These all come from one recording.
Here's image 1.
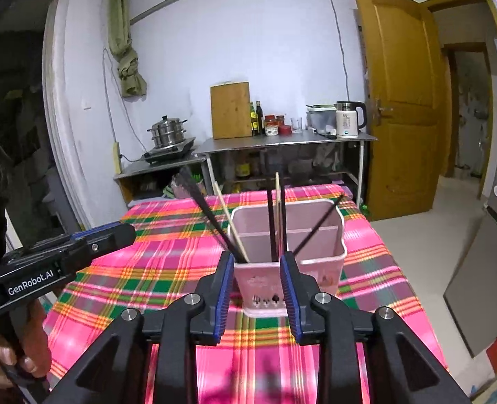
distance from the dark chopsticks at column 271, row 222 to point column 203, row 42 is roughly 1.77 metres
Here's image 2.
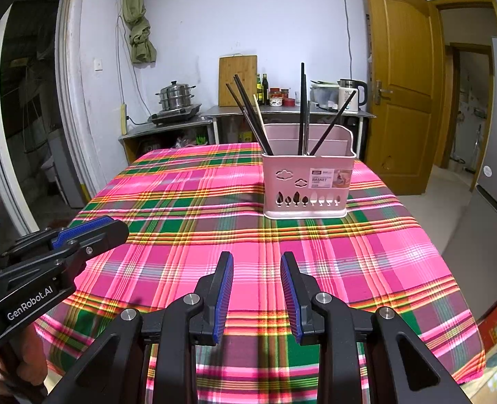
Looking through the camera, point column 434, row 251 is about 0.24 metres away.
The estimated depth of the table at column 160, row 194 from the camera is 0.46 metres.
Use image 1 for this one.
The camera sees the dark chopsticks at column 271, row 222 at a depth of 0.22 metres.
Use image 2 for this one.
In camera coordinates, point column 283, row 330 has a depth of 0.19 metres.
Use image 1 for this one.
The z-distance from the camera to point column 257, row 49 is 1.35 metres.
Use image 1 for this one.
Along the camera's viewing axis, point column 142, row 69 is 1.41 metres out.
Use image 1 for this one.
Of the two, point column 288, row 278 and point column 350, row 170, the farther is point column 350, row 170.
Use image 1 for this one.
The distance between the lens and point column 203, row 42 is 1.33 metres.
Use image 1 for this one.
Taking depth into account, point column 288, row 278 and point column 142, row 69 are 2.01 metres apart.
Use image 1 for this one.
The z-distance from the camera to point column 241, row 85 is 1.45 metres.
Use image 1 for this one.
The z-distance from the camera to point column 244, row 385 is 0.19 metres.
